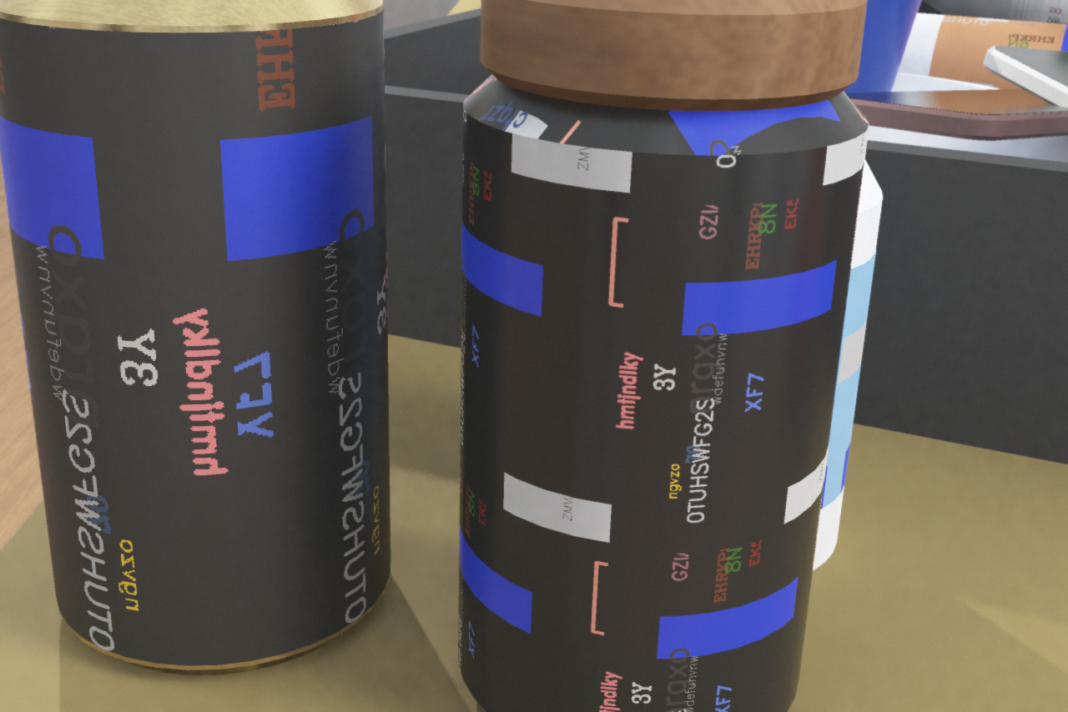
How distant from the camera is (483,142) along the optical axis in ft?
0.62

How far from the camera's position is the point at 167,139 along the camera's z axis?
0.651 feet

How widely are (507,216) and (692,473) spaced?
0.05 m

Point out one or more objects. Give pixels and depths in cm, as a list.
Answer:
- jar [651,346]: 18.4 cm

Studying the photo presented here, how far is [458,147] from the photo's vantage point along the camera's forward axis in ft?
1.23

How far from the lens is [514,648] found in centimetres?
21.2

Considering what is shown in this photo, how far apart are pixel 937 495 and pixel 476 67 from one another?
307mm

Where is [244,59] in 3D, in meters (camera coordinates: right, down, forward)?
(-0.044, -0.045, 0.197)

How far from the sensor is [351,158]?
21.7cm

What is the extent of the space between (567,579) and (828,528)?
99 millimetres

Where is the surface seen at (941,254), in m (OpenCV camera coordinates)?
(0.103, -0.026, 0.328)

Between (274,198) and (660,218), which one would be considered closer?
(660,218)

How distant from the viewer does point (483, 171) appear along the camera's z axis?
0.19 m

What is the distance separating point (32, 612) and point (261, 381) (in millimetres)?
81

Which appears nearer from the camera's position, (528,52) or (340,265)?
(528,52)

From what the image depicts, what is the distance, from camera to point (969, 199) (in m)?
0.32

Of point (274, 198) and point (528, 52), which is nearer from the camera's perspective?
point (528, 52)

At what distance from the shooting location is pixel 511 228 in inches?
7.39
